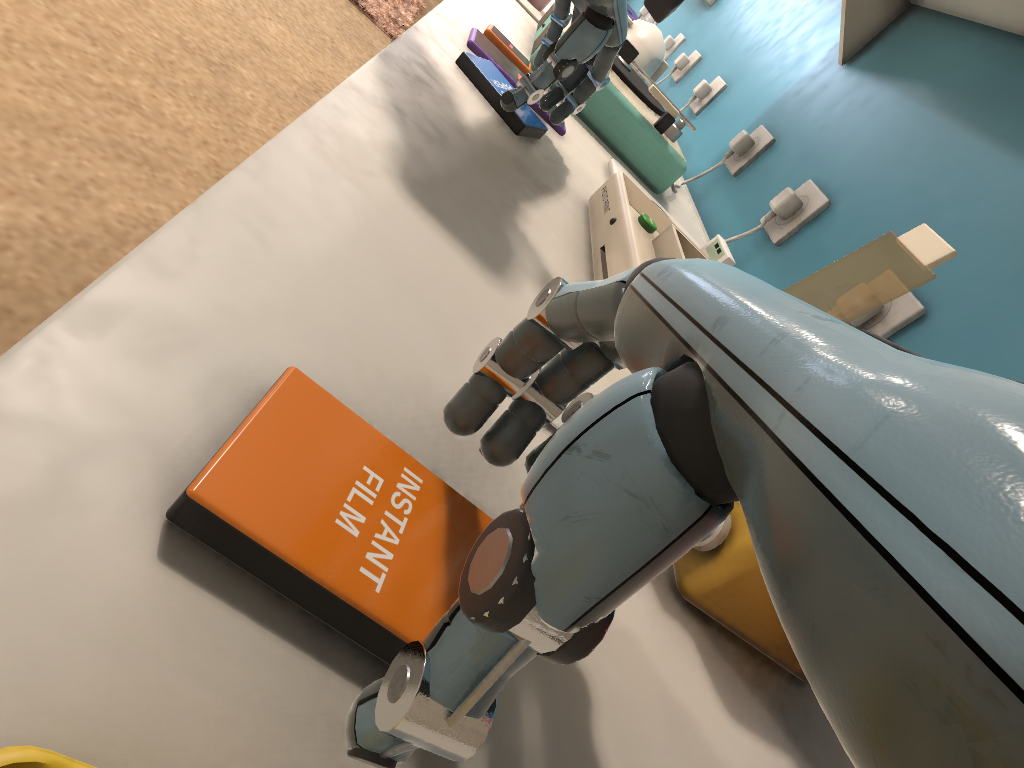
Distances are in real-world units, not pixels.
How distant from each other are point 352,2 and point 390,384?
10.896 ft

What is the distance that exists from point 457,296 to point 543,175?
297mm

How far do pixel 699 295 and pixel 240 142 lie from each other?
1.845 m

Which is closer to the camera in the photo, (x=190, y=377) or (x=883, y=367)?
(x=883, y=367)

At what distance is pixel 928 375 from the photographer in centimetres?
7.3

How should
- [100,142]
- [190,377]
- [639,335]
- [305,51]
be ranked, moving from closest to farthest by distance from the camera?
[639,335] < [190,377] < [100,142] < [305,51]

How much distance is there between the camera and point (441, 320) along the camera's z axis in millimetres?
317

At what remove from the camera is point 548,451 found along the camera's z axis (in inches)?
4.69

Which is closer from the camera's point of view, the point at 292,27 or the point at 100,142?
the point at 100,142

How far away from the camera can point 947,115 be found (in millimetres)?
781

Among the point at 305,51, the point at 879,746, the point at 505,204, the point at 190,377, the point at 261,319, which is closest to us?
the point at 879,746

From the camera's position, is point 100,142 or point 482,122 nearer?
point 482,122

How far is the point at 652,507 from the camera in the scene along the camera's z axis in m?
0.106

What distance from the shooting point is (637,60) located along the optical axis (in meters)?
1.300

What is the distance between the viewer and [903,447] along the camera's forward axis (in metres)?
0.066

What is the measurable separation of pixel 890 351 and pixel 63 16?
6.455 feet

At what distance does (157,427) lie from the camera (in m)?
0.178

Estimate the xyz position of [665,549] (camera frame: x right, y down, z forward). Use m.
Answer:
(0.026, 0.028, 0.110)

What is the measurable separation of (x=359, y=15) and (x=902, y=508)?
11.300 feet

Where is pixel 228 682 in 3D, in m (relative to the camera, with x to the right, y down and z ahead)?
(-0.065, 0.069, 0.152)

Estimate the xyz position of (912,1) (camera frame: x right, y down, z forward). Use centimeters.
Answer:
(60.2, -57.5, 98.9)

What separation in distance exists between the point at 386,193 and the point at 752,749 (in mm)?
320

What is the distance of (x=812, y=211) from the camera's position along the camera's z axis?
0.864 m
